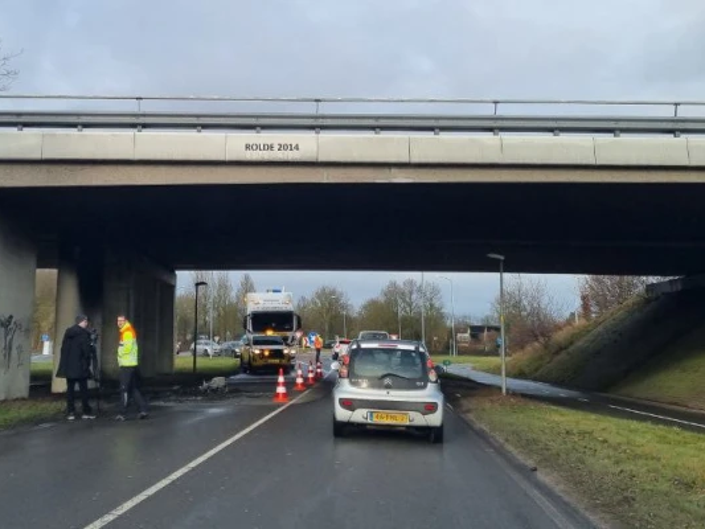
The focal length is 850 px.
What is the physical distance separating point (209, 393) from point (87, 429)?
10.1 m

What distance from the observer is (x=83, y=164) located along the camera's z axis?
61.1ft

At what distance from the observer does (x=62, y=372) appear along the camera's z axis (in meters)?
15.0

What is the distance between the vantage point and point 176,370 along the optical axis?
42265 millimetres

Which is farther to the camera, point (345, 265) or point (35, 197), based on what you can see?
point (345, 265)

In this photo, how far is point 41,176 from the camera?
727 inches

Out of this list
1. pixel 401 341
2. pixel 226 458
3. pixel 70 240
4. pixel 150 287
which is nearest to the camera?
pixel 226 458

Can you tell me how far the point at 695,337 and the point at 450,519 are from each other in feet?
86.7

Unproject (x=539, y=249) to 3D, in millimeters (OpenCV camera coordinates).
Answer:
(6581, -544, 31510)

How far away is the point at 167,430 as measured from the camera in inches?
542

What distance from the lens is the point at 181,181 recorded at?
62.2ft

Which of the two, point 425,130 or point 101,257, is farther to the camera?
point 101,257

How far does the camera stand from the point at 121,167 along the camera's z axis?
1883 centimetres

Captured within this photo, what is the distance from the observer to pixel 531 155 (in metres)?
19.6

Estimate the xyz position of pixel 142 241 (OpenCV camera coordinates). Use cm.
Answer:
(-757, -84, 2982)

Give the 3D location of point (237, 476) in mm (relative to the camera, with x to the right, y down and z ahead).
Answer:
(-1283, 2369, 9350)

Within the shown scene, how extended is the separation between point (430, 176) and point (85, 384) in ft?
29.7

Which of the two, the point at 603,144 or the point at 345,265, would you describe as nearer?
the point at 603,144

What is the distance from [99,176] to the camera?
736 inches

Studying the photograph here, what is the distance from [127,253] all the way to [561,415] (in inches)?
674

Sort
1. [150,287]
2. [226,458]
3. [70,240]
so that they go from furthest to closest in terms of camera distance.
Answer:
[150,287]
[70,240]
[226,458]

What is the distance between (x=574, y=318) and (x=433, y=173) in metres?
54.0

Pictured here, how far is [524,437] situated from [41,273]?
228ft
